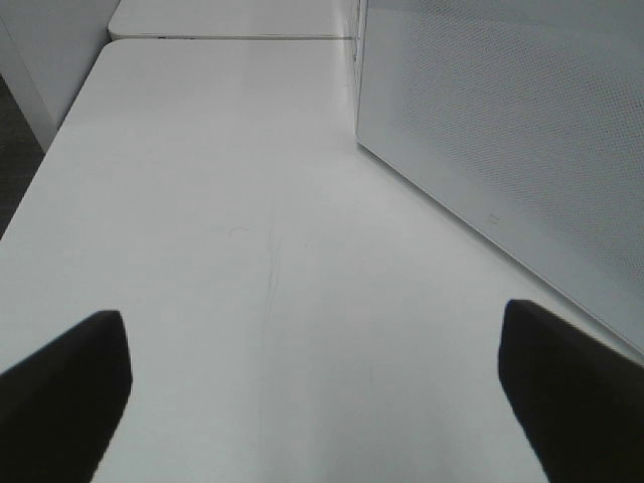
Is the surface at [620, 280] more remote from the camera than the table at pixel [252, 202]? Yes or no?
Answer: no
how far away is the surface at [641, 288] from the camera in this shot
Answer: The surface at [641, 288] sits about 13 inches away.
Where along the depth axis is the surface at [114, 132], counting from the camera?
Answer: 22 inches.
